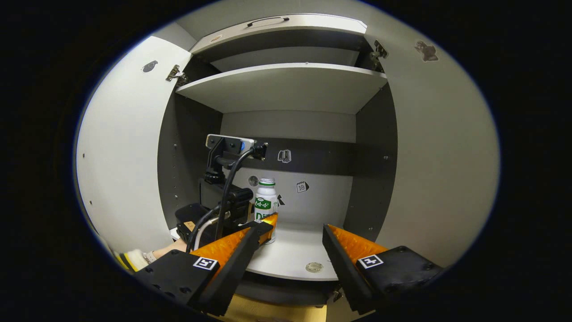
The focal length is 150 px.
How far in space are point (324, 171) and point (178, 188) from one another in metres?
0.452

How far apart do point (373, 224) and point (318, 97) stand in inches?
14.07

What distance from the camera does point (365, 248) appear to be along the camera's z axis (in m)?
0.080

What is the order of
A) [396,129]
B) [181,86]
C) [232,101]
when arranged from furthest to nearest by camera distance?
[232,101], [181,86], [396,129]

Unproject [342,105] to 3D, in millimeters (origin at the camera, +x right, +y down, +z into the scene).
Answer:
(164, -195, 361)

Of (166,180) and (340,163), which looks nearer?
(166,180)

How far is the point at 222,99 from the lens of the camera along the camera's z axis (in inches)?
13.73

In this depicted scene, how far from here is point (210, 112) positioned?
418mm

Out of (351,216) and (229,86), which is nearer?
(229,86)

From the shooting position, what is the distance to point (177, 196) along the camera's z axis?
31.0 cm

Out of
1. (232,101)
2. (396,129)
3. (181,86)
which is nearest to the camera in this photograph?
(396,129)

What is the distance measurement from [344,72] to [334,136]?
0.260 metres

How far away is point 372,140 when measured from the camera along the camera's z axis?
27.9 cm

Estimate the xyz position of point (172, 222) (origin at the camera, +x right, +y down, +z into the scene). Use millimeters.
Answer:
(-328, 190, 276)

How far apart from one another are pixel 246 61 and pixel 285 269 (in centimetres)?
67.3

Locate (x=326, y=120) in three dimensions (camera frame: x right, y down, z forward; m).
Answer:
(0.130, -0.166, 0.435)

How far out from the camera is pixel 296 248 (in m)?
0.323

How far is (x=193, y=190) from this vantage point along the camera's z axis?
0.382 metres

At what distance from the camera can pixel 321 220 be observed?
0.455m

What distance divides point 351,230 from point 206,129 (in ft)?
1.918

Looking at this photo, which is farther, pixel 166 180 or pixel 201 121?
pixel 201 121

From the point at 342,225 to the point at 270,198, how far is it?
1.012ft

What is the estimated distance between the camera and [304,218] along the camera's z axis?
46.3cm
